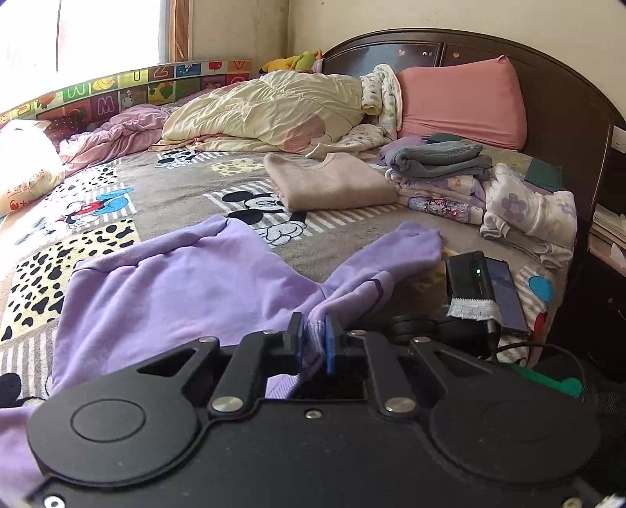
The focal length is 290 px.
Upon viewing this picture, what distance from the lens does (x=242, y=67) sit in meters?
1.538

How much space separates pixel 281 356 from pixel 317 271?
1.009ft

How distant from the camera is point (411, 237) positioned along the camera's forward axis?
1.514 feet

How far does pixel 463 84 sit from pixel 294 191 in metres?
0.801

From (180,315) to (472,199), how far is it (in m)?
0.562

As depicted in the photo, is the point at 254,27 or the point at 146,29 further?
the point at 254,27

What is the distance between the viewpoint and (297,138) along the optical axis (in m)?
0.877

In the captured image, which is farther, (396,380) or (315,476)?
(396,380)

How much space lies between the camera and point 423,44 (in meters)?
0.961

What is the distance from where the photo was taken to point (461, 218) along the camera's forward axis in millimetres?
536

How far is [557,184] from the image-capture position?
586mm

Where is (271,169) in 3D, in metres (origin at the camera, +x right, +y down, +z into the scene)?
(-0.098, -0.185, 0.634)

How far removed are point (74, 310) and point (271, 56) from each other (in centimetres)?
195.9

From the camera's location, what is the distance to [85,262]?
1.153 ft

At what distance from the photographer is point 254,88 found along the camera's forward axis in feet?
3.210

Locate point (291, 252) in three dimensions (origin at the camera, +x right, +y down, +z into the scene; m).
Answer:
(-0.036, 0.001, 0.441)

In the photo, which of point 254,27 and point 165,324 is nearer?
point 165,324

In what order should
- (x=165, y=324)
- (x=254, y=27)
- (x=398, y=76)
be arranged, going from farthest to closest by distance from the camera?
1. (x=254, y=27)
2. (x=398, y=76)
3. (x=165, y=324)

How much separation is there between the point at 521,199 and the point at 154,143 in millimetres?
1304

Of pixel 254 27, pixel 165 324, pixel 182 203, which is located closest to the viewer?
pixel 165 324

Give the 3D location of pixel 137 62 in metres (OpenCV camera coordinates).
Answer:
(-1.039, -1.111, 1.200)

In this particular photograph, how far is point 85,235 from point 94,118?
47.92 inches

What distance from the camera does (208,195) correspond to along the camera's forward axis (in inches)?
23.94
